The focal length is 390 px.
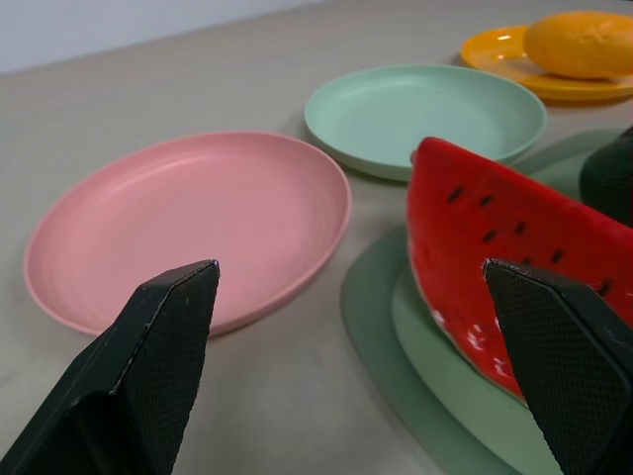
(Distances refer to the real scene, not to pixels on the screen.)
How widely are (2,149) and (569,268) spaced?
0.45 metres

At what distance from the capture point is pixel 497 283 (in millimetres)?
93

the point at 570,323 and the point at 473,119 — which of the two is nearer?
the point at 570,323

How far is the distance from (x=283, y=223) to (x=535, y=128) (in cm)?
20.1

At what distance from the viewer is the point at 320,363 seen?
0.588 ft

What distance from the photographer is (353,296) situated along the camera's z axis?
0.20 m

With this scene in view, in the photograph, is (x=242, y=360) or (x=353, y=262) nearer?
(x=242, y=360)

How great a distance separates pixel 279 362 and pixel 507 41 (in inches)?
18.38

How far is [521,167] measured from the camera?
0.910 feet

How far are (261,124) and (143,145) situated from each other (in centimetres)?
10.6

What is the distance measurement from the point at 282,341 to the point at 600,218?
0.14 m

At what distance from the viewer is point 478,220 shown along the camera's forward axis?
15.0 cm

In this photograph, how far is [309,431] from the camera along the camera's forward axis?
15.7 centimetres

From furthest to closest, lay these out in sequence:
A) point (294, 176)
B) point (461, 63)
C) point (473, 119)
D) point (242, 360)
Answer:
point (461, 63), point (473, 119), point (294, 176), point (242, 360)

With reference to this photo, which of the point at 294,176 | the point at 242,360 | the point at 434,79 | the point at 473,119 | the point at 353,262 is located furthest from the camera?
the point at 434,79

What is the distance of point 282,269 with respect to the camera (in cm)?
21.8

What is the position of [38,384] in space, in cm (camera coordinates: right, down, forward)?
(-12.9, 6.8, 17.9)

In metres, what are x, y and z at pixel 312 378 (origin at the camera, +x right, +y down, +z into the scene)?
(-0.002, 0.062, 0.174)

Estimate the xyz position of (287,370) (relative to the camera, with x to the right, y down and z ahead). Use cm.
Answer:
(-1.3, 6.0, 17.8)

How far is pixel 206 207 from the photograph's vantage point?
0.880 ft

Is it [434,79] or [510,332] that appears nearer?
[510,332]

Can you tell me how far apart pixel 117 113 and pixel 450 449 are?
1.382ft

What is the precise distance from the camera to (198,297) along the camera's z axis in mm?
87
